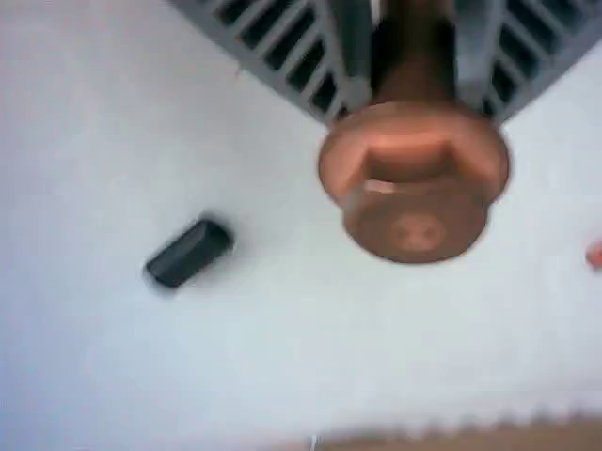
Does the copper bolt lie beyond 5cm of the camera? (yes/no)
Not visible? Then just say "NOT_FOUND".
Yes
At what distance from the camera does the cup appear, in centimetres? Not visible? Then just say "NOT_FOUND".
NOT_FOUND
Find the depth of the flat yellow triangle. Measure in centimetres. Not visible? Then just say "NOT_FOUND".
NOT_FOUND
